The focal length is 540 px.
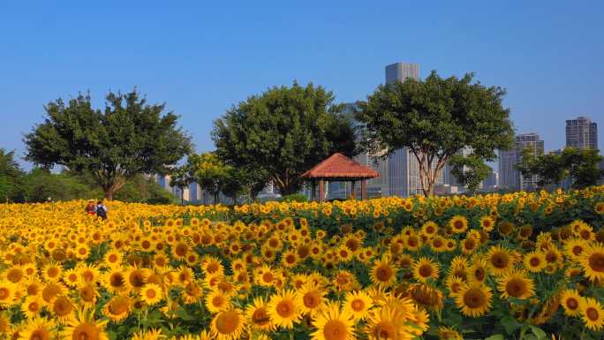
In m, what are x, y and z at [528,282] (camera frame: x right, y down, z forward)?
(1.03, 0.51, 2.46)

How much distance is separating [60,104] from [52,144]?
335cm

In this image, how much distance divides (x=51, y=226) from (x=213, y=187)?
53656mm

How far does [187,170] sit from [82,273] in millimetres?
58436

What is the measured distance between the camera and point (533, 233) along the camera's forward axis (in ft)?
27.8

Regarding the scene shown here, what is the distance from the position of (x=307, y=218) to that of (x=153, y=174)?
28539 millimetres

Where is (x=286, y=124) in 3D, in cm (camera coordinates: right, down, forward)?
(-107, -319, 3766)

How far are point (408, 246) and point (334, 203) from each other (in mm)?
10830

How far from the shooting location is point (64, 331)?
2.12 metres

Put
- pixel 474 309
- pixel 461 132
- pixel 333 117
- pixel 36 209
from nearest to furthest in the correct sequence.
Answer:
pixel 474 309 < pixel 36 209 < pixel 461 132 < pixel 333 117

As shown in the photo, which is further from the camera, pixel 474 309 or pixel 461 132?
pixel 461 132

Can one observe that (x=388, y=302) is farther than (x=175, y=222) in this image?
No

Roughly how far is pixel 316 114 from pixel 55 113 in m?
17.4

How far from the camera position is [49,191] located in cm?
4653

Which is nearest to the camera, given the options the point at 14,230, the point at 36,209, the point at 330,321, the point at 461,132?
the point at 330,321

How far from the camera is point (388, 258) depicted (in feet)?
11.0

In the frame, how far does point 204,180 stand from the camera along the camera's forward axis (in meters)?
60.0

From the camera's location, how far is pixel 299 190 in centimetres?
4575

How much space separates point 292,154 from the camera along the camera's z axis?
37344mm

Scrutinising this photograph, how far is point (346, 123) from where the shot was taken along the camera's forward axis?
40.4 meters

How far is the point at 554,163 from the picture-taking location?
53.2 m

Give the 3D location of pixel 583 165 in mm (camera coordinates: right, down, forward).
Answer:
(26279, -413, 50594)

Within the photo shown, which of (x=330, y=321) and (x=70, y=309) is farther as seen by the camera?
(x=70, y=309)
